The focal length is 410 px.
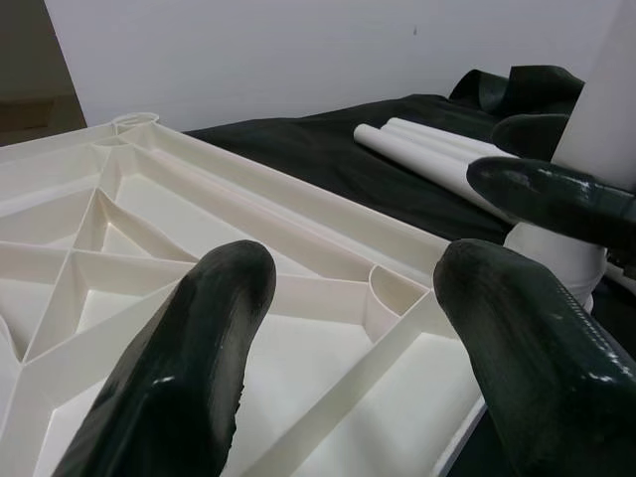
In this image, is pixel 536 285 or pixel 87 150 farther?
pixel 87 150

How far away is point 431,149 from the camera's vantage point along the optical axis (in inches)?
16.19

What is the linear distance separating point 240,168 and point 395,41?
412 millimetres

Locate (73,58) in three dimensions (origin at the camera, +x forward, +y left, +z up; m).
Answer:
(0.417, 0.260, 0.186)

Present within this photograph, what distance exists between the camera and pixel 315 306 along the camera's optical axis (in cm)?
21.4

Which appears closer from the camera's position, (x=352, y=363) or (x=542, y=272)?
(x=542, y=272)

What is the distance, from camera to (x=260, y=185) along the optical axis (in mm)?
313

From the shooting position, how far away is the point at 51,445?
0.155 metres

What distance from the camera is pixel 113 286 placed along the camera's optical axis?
9.37 inches

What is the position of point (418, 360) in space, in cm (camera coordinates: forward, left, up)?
(18.4, -4.4, -5.6)

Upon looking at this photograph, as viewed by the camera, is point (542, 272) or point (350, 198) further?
point (350, 198)

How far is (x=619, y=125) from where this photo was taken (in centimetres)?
14.7

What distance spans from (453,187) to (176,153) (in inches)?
9.99

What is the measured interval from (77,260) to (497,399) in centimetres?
24.6

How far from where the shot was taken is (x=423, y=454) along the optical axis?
0.147m

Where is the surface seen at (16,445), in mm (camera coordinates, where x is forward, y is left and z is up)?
(148, 113, -77)

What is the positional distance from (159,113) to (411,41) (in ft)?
1.297

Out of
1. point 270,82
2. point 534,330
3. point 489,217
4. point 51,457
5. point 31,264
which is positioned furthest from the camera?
point 270,82

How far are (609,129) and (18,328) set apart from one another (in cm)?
27.5

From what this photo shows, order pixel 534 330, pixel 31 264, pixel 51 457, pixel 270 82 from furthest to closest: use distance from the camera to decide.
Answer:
pixel 270 82
pixel 31 264
pixel 51 457
pixel 534 330

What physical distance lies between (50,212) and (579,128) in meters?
0.334

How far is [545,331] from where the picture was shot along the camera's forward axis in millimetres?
62

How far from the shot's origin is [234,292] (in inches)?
2.96
